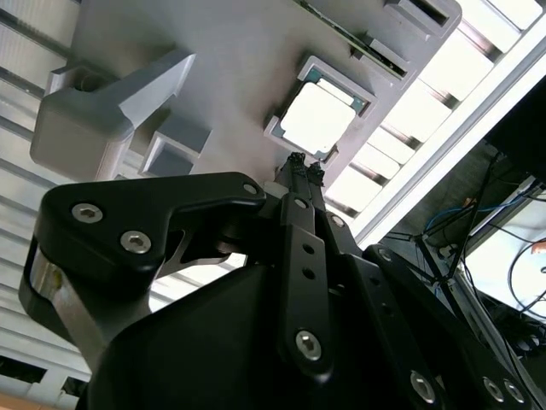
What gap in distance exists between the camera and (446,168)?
11.17 inches

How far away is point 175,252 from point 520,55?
272mm

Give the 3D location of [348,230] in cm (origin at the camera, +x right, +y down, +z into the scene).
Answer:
(2.9, 1.0, 12.9)

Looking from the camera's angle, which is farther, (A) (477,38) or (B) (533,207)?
(B) (533,207)

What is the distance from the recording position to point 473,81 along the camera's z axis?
0.246 metres

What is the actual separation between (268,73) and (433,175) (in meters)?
0.164

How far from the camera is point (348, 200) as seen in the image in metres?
0.302

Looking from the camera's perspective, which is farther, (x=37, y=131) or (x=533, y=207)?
(x=533, y=207)

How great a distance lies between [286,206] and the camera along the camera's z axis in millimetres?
118

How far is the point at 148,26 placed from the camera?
224mm

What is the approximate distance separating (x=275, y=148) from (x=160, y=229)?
0.197 metres

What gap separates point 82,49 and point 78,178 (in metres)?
0.155

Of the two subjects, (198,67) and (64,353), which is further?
(64,353)

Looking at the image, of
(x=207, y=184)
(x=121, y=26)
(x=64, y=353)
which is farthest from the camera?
(x=64, y=353)

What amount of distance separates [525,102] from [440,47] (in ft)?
3.628

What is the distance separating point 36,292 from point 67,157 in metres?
0.058

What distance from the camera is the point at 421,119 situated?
262mm

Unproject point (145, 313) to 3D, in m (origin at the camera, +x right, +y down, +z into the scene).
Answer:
(-0.027, 0.024, 0.072)

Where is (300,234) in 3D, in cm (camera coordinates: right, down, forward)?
(0.9, 0.9, 10.0)

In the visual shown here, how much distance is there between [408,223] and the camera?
1368mm

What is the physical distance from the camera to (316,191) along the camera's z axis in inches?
5.92

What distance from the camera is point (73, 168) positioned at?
12.5cm

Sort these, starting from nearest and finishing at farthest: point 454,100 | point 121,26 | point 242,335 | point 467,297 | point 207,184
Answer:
point 242,335
point 207,184
point 121,26
point 454,100
point 467,297
